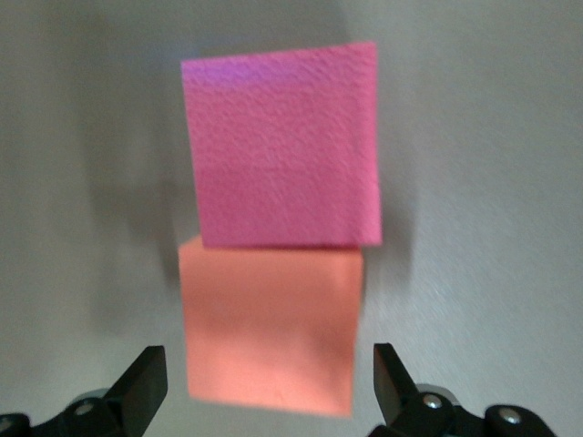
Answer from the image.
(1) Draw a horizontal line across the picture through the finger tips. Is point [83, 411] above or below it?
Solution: below
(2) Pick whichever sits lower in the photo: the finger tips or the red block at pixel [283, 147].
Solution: the finger tips
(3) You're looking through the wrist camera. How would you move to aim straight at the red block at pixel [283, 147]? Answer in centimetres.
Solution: 0.7 cm to the right, 8.8 cm up
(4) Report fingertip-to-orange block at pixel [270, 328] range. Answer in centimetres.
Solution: 3.9 cm
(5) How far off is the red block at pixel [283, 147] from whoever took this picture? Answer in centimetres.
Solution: 11.2 cm
